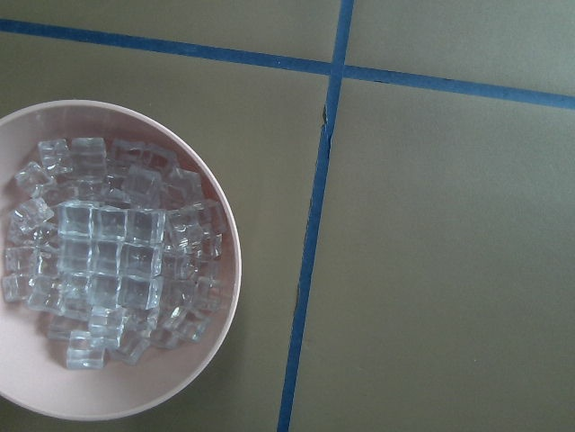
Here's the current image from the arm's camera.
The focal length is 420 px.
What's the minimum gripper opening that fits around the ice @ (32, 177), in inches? around 0.9 inches
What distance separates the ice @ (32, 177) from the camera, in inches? around 11.8 inches
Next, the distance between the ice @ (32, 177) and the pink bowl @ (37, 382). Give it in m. around 0.144 meters
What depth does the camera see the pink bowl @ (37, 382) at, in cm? around 28.6 centimeters
